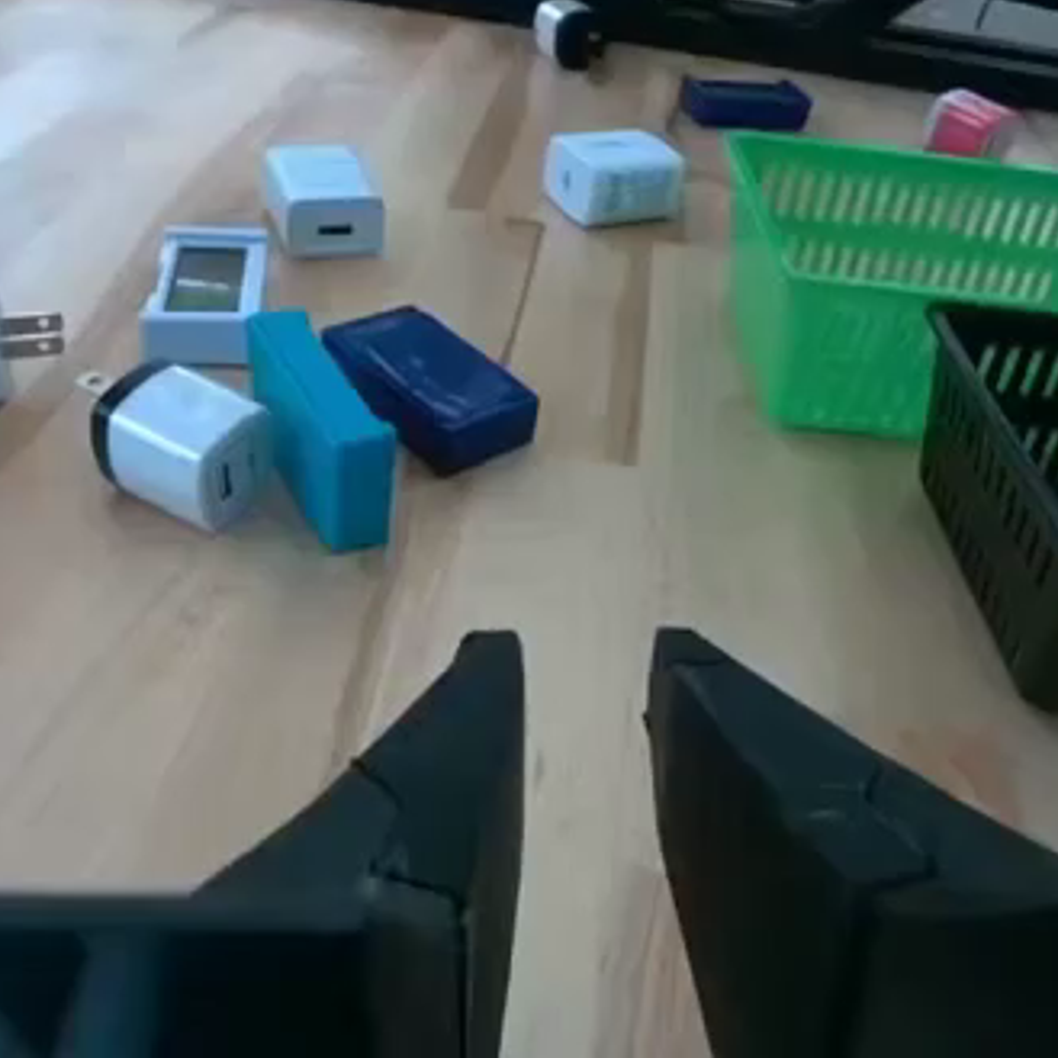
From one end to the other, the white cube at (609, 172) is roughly 5.6 cm.
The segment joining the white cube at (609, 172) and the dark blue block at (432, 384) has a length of 16.3 cm.
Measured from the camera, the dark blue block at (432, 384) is 29.2 cm away.
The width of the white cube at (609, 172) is 3.6 cm.
